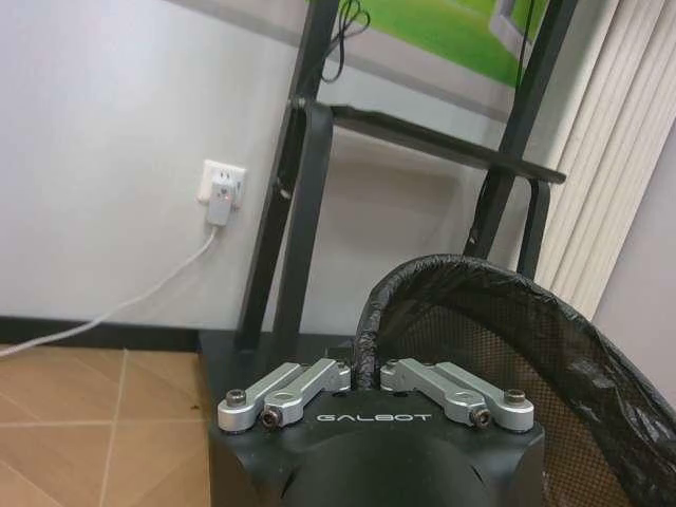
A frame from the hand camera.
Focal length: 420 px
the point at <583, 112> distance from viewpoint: 95.8 centimeters.
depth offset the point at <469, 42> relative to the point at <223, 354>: 14.0 centimeters.
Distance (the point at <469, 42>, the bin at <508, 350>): 88.6 centimeters.
